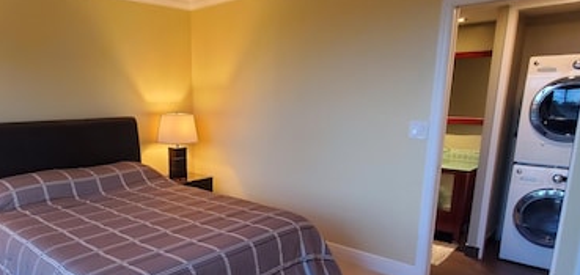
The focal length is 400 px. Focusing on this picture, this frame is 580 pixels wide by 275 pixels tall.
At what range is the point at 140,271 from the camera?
156 cm

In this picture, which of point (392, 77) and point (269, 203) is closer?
point (392, 77)

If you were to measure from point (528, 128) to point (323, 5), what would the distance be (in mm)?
1895

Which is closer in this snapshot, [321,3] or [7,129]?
[7,129]

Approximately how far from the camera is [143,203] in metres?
2.65

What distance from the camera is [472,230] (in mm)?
3836

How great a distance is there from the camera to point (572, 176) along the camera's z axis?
208 cm

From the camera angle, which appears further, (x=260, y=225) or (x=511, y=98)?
(x=511, y=98)

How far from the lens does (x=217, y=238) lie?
6.55 feet

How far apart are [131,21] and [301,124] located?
1.84 meters

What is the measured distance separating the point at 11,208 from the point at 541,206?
157 inches

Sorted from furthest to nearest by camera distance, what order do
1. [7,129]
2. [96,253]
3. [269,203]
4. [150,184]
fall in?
[269,203], [150,184], [7,129], [96,253]

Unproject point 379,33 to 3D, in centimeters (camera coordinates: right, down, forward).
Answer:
(60, -73, 312)

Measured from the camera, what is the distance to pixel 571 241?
2.07 metres

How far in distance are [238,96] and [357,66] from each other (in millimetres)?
1232

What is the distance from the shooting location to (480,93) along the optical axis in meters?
4.52

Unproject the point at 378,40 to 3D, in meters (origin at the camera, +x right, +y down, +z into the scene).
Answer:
(0.59, -0.69, 3.13)

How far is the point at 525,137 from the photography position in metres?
3.60

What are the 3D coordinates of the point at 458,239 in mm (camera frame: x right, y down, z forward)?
(1541, 984, 4058)

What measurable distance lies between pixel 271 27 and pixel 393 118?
134 cm

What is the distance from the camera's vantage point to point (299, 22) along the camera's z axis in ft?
11.4

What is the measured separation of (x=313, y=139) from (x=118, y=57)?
1.92m

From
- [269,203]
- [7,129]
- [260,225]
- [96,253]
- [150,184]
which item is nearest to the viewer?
[96,253]
